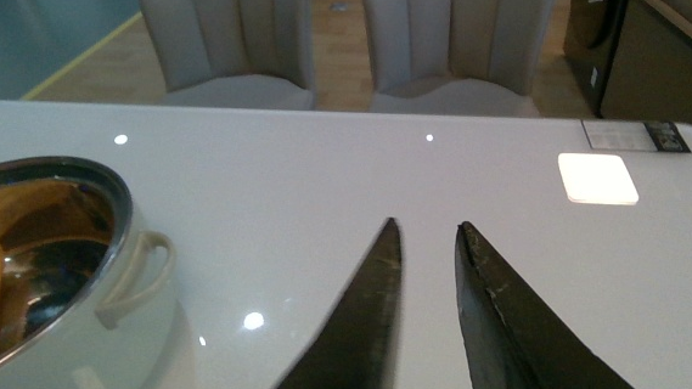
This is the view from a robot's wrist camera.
What translation of the gripper, in its own frame, lands the fingertips on the pot located at column 85, row 292, in inches? 8.5 in to the left, 7.6 in down and 6.0 in forward
